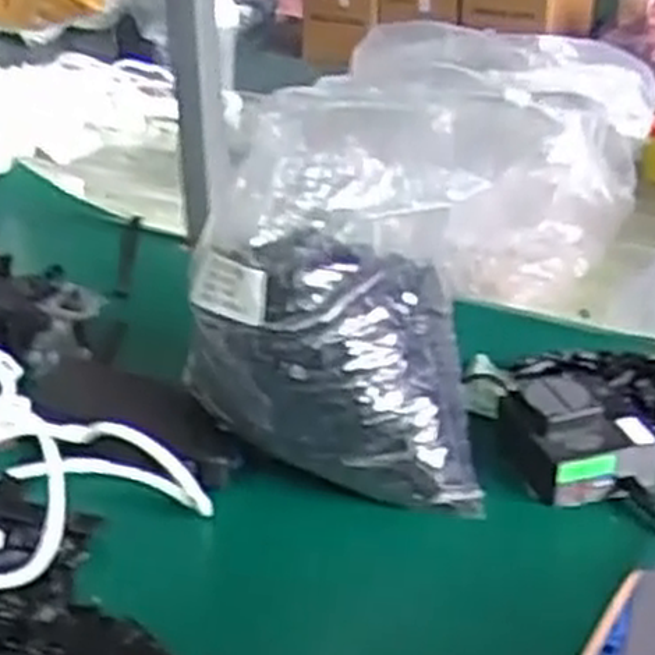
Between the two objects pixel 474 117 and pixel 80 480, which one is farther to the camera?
pixel 80 480

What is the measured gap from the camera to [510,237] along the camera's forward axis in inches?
41.47

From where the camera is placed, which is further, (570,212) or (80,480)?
(570,212)

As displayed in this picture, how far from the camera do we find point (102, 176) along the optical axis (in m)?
1.399

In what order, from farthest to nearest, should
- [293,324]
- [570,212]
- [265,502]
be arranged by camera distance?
[570,212], [265,502], [293,324]

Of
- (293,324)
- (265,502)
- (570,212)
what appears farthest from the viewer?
(570,212)

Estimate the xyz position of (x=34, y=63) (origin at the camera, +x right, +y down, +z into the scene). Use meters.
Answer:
(-0.450, -0.405, 1.730)

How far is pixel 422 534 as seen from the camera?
0.627 m

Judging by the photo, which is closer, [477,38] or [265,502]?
[265,502]

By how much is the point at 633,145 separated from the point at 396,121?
0.613 meters

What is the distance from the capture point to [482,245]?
104.7cm

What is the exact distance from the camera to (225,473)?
2.138ft

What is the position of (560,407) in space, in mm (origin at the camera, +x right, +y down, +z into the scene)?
(136, 47, 646)

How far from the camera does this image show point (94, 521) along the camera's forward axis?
0.623 meters

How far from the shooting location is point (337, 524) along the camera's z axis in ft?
2.083

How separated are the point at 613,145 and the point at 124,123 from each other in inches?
31.16

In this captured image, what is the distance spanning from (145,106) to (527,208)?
0.829 m

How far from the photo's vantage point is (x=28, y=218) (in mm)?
1126

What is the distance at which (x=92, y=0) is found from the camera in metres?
1.060

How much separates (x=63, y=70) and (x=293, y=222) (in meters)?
1.243

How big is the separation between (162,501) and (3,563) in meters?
0.097

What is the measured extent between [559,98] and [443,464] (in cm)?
63.2

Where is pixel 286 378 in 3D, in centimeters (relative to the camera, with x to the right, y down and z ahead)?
(-2.2, 2.8, 60.0)
